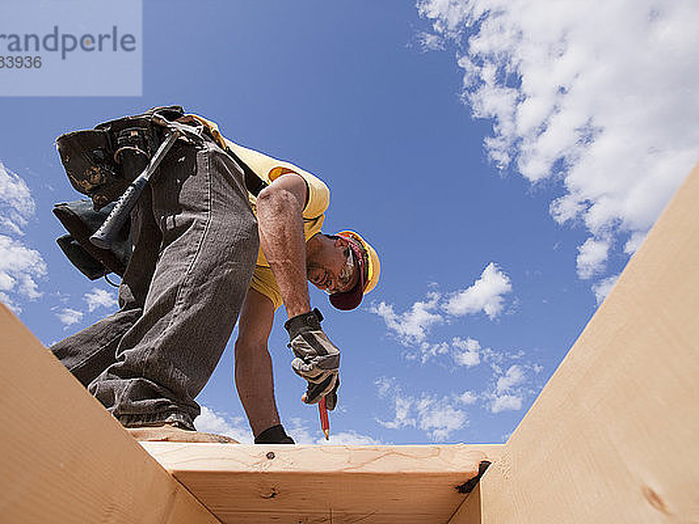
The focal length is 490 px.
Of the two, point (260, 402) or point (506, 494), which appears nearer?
point (506, 494)

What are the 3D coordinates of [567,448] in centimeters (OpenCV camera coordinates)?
(19, 16, 44)

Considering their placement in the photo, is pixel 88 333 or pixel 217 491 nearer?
pixel 217 491

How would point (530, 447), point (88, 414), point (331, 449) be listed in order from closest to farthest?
point (88, 414) < point (530, 447) < point (331, 449)

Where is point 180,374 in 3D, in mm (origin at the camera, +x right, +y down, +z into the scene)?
(-414, 274, 1200)

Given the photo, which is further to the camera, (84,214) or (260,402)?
(260,402)

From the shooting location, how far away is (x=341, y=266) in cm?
243

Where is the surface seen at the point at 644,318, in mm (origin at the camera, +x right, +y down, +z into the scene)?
(189, 37, 322)

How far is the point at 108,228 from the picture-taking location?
1.50 metres

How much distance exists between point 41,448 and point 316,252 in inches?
77.2

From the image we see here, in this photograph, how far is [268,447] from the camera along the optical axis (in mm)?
759

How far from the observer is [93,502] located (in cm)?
47

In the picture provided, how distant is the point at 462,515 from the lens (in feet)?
2.64

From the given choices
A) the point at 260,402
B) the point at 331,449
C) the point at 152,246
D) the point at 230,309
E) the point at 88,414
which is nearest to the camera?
the point at 88,414

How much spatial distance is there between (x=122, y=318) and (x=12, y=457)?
131cm

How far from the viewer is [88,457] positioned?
44 centimetres

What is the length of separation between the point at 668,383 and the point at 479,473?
0.49 metres

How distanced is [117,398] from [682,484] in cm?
109

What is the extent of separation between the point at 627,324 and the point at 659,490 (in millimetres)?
107

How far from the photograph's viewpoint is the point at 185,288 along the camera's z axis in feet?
4.29

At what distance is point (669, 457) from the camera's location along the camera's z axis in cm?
31

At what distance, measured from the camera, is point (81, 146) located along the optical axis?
5.47 ft

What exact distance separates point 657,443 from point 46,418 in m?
0.44
